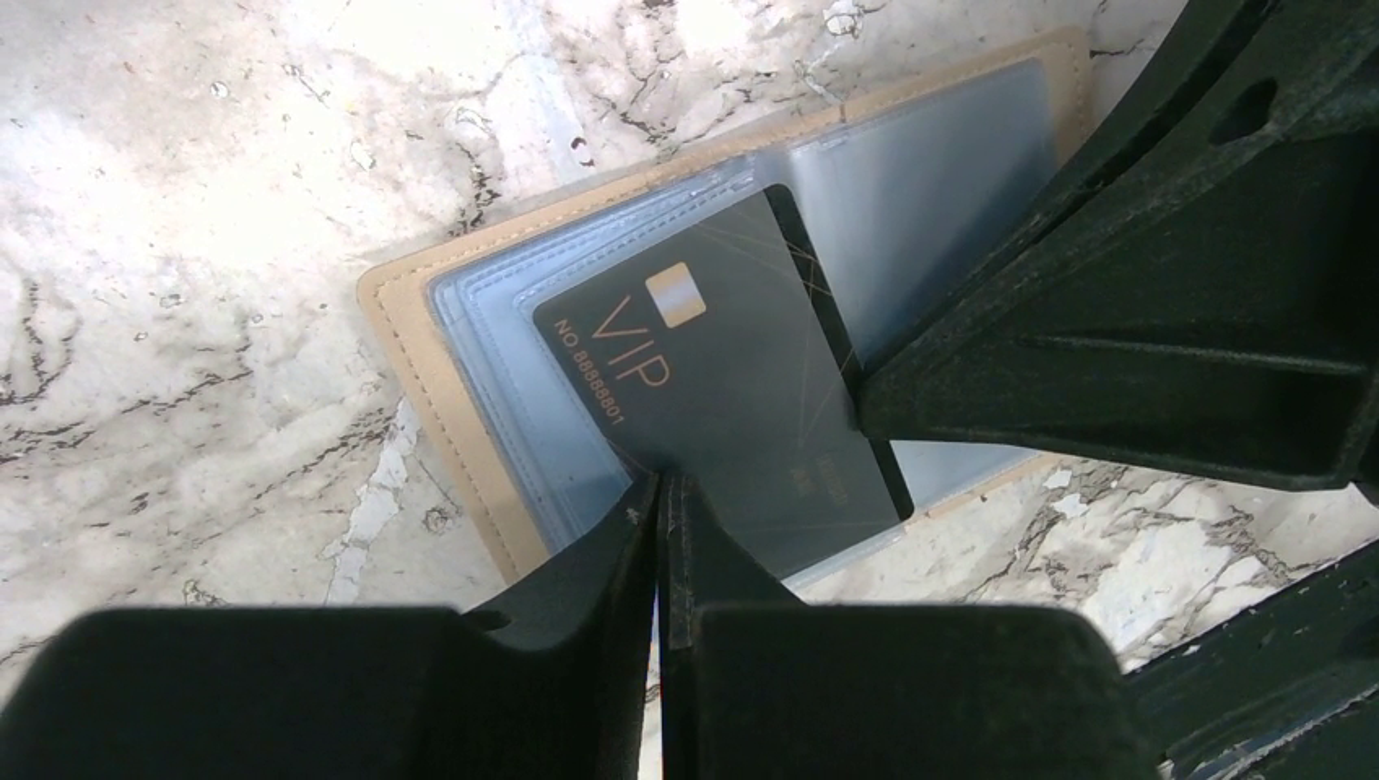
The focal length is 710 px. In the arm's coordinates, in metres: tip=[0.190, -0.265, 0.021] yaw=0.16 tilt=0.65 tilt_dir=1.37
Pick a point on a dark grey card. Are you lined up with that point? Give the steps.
Dark grey card: pixel (696, 340)
Spot straight below the gripper: (648, 463)
Error right in the image ≈ 0.008 m
Error up in the image ≈ 0.030 m
Image right, in the arm's axes = (cos(yaw), sin(yaw)) = (cos(0.16), sin(0.16)) = (0.987, 0.159)
Image up, in the arm's axes = (-sin(yaw), cos(yaw)) = (-0.159, 0.987)
Move = error right · image right + error up · image up = 0.008 · (0.987, 0.159) + 0.030 · (-0.159, 0.987) = (0.003, 0.031) m
Goal = tip + move = (0.190, -0.265) + (0.003, 0.031) = (0.193, -0.234) m
Length of the move = √(0.003² + 0.031²) = 0.031 m
Lined up (within 0.02 m)? 0.031 ≥ 0.02, so no
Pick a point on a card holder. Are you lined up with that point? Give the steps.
Card holder: pixel (916, 166)
Spot straight below the gripper: (648, 463)
Error right in the image ≈ 0.058 m
Error up in the image ≈ 0.065 m
Image right, in the arm's axes = (cos(yaw), sin(yaw)) = (cos(0.16), sin(0.16)) = (0.987, 0.159)
Image up, in the arm's axes = (-sin(yaw), cos(yaw)) = (-0.159, 0.987)
Move = error right · image right + error up · image up = 0.058 · (0.987, 0.159) + 0.065 · (-0.159, 0.987) = (0.047, 0.073) m
Goal = tip + move = (0.190, -0.265) + (0.047, 0.073) = (0.237, -0.192) m
Length of the move = √(0.047² + 0.073²) = 0.087 m
Lined up (within 0.02 m)? 0.087 ≥ 0.02, so no
